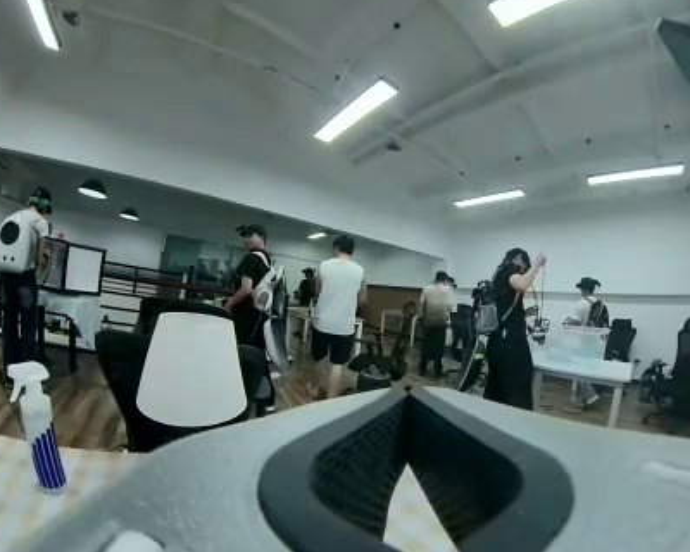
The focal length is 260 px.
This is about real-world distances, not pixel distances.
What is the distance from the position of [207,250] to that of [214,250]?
0.536 feet

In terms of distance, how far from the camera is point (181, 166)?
3.04 m

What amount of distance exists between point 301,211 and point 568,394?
4606mm

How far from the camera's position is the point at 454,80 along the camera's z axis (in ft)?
7.35

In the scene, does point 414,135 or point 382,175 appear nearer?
point 414,135

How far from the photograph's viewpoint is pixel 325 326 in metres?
2.49

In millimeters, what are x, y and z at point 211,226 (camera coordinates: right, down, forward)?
(-3133, -1095, 5966)

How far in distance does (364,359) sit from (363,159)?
10.205 ft

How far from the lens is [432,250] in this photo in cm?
524.2

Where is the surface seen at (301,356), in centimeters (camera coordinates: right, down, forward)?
(-75.2, 132.6, 436.1)

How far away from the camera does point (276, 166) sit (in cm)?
365.3

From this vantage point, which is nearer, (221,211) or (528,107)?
(528,107)

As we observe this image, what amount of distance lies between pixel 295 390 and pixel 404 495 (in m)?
2.65

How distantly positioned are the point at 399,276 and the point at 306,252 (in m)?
2.23

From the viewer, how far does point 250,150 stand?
3.46 m

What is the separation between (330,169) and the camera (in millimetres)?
4056

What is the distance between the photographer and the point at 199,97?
9.890 feet

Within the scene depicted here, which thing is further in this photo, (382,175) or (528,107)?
(382,175)

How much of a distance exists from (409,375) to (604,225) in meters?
4.05

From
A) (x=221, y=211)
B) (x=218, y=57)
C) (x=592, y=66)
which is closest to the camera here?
(x=592, y=66)

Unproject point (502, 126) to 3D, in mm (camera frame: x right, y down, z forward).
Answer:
(1947, -1953, 2633)

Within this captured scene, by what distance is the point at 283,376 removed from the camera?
3.32 m

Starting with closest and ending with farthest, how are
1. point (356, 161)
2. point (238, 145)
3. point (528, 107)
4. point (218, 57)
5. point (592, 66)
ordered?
point (592, 66) < point (528, 107) < point (218, 57) < point (238, 145) < point (356, 161)
